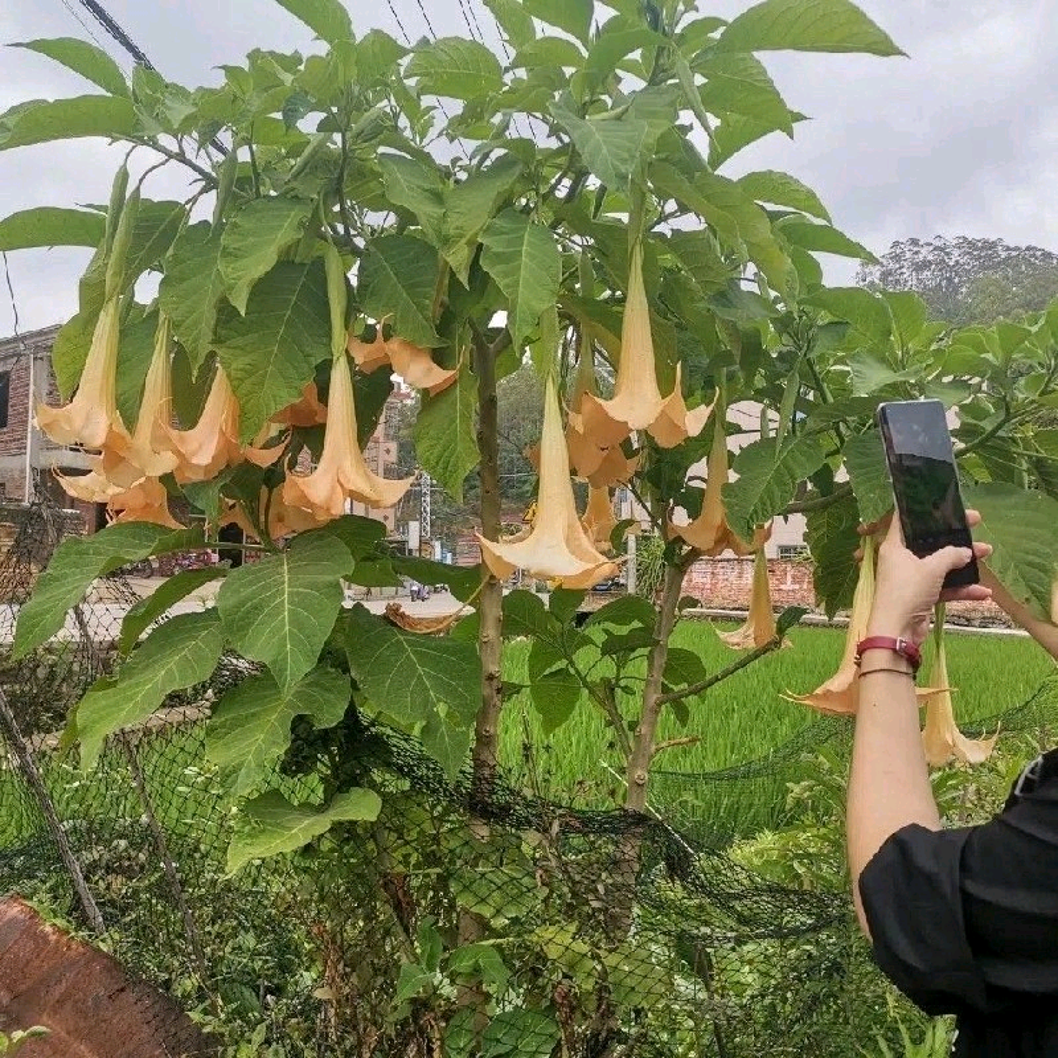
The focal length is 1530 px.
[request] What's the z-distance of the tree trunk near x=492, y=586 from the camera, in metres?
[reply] 1.785 m.
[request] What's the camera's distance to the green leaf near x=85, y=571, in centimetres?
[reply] 163.1 cm.
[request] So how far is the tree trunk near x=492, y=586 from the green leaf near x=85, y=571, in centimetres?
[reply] 45.7 cm.
